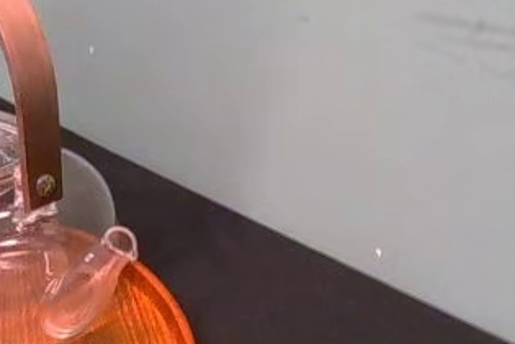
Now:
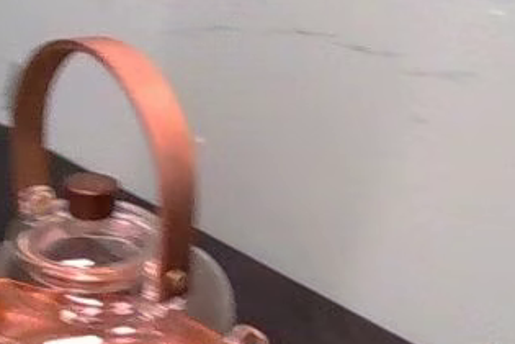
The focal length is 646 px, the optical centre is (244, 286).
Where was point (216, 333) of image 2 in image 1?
[95, 236]
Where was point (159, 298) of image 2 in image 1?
[30, 204]
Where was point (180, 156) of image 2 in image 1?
[34, 53]
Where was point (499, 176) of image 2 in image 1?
[381, 73]
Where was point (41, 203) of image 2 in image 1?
out of view
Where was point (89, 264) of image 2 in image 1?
out of view
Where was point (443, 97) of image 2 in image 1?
out of view
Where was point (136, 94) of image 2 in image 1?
out of view
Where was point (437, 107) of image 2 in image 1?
[320, 4]
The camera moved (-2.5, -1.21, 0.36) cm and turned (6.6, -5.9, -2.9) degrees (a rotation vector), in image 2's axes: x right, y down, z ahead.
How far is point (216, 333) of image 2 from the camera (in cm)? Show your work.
Same point in image 1: (95, 236)
Lens distortion: small
Without the rotation = (95, 236) rotated by (-6.6, 5.9, 2.9) degrees = (165, 305)
Parallax in x = 165 - 216 = -51 px
Pixels from centre = 165 - 244 = -79 px
Depth = (focal length · move right - pixels from centre · move ahead) / parallax = (646 · (-2.5) - (-79) · 0.36) / (-51) = (-1615 - (-28.44)) / (-51) = -1586.56 / (-51) = 31.1 cm
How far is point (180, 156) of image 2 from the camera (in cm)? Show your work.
Same point in image 1: (34, 53)
Lens distortion: small
Without the rotation = (34, 53) rotated by (-6.6, 5.9, 2.9) degrees = (121, 131)
Parallax in x = 121 - 180 = -59 px
Pixels from centre = 121 - 244 = -123 px
Depth = (focal length · move right - pixels from centre · move ahead) / parallax = (646 · (-2.5) - (-123) · 0.36) / (-59) = (-1615 - (-44.28)) / (-59) = -1570.72 / (-59) = 26.6 cm
